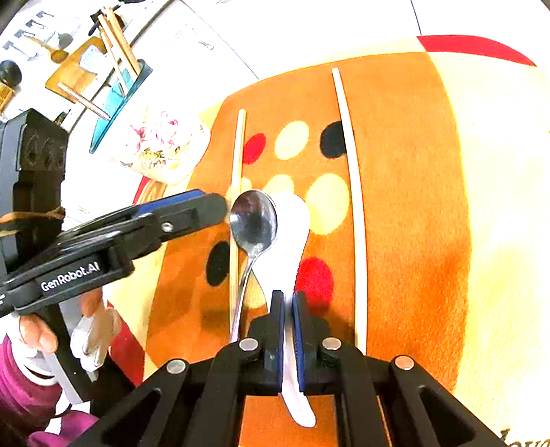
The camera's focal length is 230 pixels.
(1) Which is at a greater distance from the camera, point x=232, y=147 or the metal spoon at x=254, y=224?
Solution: Point x=232, y=147
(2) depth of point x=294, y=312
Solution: Roughly 9.8 cm
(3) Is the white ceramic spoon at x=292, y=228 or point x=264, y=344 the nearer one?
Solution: Point x=264, y=344
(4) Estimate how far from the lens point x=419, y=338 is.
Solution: Roughly 8.3 cm
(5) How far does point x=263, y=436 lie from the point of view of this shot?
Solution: Roughly 9.8 cm
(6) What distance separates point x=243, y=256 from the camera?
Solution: Roughly 16.0 cm
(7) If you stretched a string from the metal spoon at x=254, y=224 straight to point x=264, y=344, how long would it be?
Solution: Roughly 7.9 cm
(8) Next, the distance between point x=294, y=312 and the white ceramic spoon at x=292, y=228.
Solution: Roughly 5.3 cm
